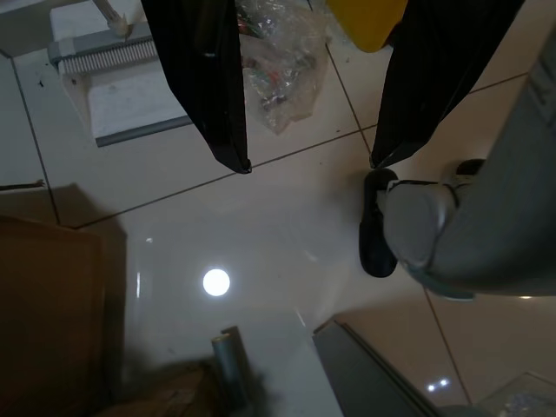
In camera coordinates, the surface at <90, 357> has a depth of 50.6 cm.
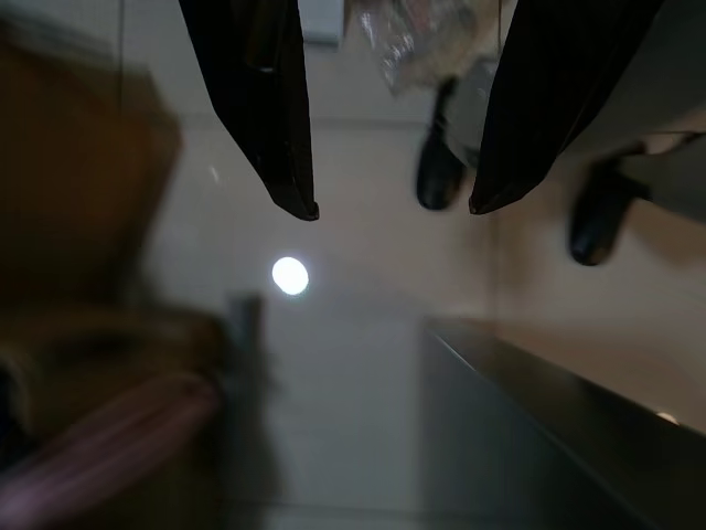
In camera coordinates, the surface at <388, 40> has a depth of 59.2 cm.
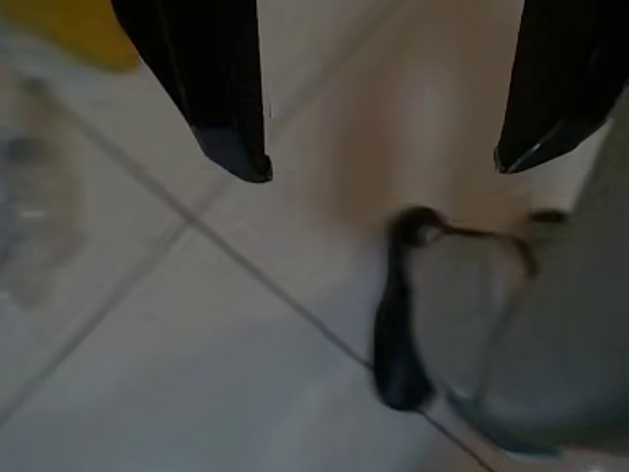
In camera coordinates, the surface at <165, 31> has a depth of 7.5 cm.
